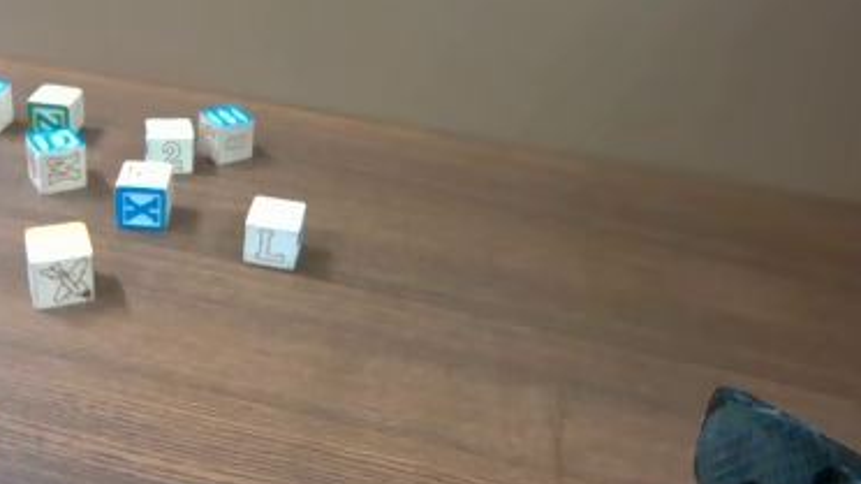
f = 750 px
Q1. For the blue-faced cube near (142, 188) to end up horizontally centred in the image, which way sideways does it need to move?
A1. right

Q2. Would moving the gripper ahead by 30 inches carry its fingertips past the blue-faced cube near (142, 188)? (yes/no)
A2. yes

